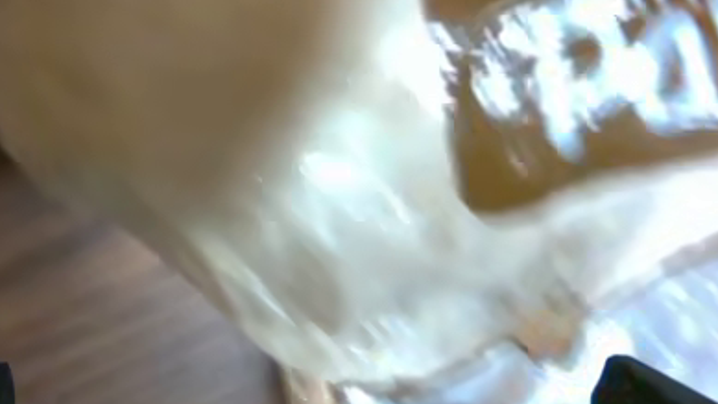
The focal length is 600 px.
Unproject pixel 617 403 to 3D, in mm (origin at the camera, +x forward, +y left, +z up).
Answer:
(95, -38, -30)

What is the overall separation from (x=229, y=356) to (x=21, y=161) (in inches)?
2.20

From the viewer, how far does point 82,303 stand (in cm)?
10.2

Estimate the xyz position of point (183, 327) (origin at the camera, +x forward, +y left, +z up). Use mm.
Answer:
(112, 33, -24)

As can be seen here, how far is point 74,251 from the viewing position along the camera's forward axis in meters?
0.10

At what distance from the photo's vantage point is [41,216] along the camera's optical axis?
0.09 m

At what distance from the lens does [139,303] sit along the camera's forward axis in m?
0.11

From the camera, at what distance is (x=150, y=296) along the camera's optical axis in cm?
10.6

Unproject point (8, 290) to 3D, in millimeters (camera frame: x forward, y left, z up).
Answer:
(95, 59, -15)

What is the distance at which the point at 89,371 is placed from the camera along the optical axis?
0.356 ft

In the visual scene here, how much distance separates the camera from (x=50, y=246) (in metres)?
0.10

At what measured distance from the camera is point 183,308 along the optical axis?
0.11 m

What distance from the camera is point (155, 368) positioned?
0.374 ft

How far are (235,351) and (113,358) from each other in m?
0.02
